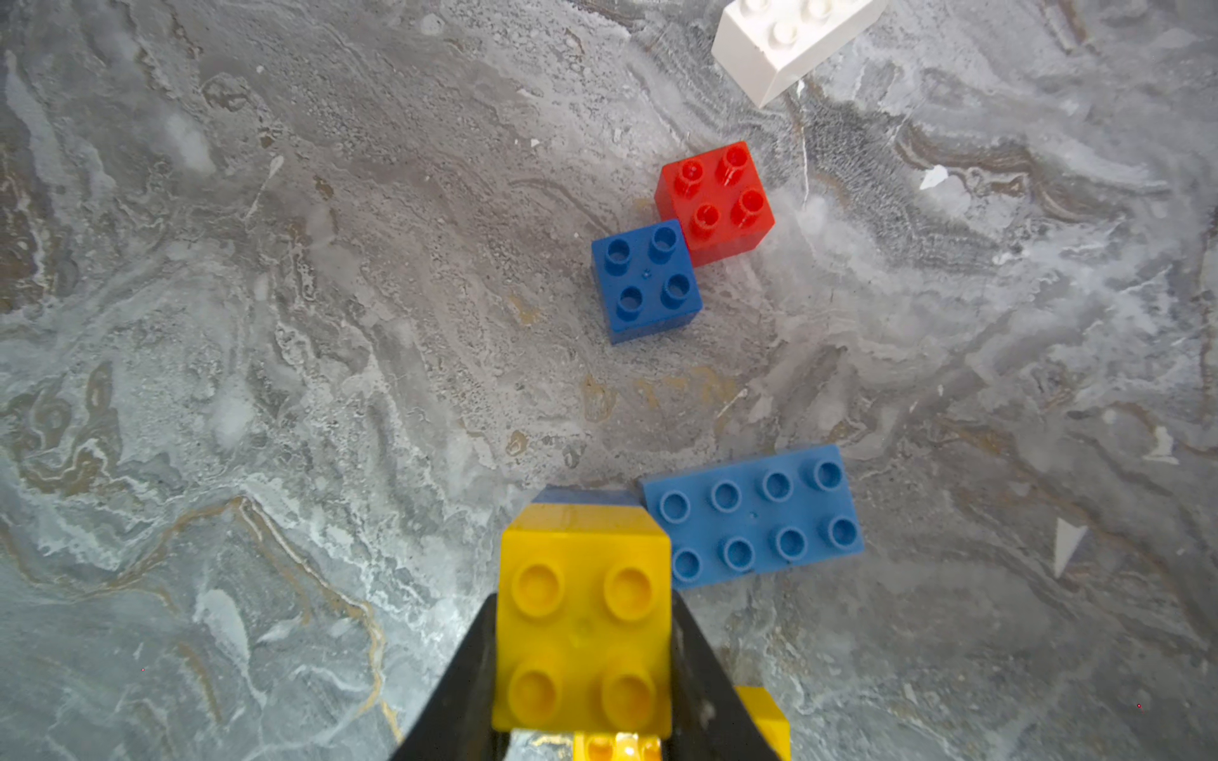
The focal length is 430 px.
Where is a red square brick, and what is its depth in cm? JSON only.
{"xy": [715, 200], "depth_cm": 15.0}
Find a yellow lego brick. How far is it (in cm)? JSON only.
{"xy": [584, 619], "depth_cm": 7.5}
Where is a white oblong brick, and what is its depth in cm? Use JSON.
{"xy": [787, 40], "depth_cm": 15.5}
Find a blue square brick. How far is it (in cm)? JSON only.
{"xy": [646, 279], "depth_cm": 14.7}
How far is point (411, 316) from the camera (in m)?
0.165
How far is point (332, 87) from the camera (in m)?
0.180
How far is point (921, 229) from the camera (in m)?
0.164
